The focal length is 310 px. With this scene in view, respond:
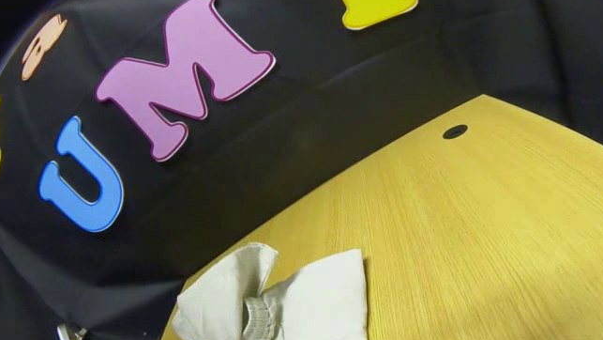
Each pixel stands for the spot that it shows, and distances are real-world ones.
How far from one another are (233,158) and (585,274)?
720mm

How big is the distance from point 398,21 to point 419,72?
154mm

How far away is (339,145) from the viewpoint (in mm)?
724

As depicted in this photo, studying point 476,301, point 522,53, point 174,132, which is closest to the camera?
point 476,301

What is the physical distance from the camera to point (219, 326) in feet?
1.113

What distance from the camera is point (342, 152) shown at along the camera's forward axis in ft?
2.407

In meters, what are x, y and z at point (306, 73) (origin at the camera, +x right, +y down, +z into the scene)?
(-0.002, -0.243, 0.645)

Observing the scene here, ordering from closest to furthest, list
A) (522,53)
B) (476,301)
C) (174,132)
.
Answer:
(476,301) < (522,53) < (174,132)

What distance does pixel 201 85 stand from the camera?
645 mm

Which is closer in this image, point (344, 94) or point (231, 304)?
point (231, 304)

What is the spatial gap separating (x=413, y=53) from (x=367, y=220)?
17.57 inches

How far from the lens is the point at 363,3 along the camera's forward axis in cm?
56.0

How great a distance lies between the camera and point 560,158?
11.99 inches

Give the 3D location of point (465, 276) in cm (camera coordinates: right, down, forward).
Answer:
(17.2, 12.7, 26.5)

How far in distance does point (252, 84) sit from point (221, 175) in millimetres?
261

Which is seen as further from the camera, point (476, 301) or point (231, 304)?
point (231, 304)

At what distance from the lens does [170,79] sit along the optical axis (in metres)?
0.627

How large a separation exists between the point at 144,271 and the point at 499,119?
113.2 centimetres

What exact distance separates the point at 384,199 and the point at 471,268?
0.268 metres

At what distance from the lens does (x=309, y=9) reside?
572 millimetres

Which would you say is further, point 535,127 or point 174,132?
point 174,132

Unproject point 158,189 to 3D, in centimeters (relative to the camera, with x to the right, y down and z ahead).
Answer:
(-39.7, 3.6, 75.7)

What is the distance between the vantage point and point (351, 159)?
0.740m
